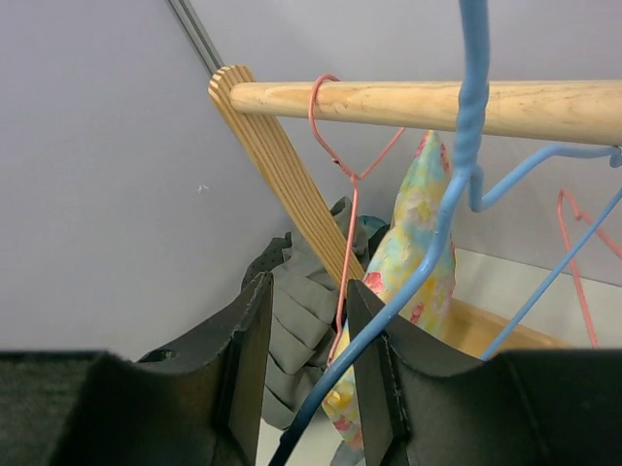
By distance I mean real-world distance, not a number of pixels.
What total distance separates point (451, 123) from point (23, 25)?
27.79 inches

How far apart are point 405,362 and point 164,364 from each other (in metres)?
0.044

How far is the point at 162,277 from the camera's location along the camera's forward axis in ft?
2.850

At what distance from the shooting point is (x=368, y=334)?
95 mm

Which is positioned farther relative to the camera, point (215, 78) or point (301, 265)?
point (301, 265)

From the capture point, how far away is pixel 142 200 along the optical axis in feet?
2.599

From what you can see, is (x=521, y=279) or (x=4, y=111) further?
(x=521, y=279)

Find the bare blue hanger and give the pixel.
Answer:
(438, 233)

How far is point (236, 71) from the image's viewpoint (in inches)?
14.11

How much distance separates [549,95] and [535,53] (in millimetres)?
349

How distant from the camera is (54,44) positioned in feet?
2.046

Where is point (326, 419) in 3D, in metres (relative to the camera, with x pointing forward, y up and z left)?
(0.689, -0.333, -0.020)

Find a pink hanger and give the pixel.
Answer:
[354, 216]

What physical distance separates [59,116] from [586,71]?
0.786 m

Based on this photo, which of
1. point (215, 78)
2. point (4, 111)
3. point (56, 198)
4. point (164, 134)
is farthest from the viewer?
point (164, 134)

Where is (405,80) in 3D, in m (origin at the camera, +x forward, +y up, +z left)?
(0.579, 0.240, -0.139)

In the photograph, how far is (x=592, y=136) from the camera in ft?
0.556

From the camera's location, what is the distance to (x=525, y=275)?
732 mm

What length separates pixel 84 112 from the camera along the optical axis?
2.220 feet
